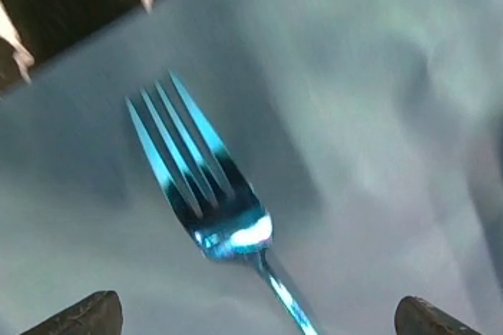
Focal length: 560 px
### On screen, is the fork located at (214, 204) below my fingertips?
no

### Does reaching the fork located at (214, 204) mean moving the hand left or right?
left

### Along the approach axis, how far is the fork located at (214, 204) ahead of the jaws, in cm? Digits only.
3.2

